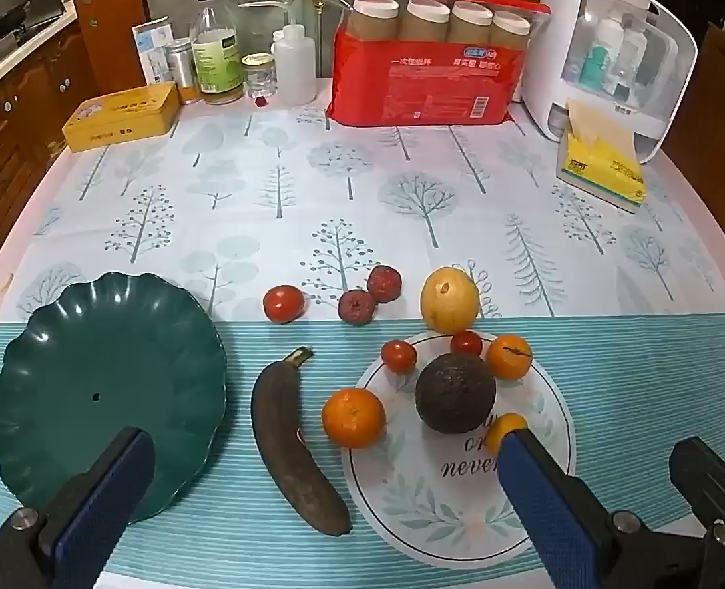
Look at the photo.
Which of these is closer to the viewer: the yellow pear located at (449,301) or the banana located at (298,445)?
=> The banana
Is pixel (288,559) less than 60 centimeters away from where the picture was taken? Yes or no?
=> Yes
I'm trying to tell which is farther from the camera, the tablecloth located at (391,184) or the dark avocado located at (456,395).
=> The tablecloth
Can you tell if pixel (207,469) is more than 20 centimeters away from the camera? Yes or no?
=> Yes
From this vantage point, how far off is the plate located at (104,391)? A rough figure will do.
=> 29 centimeters
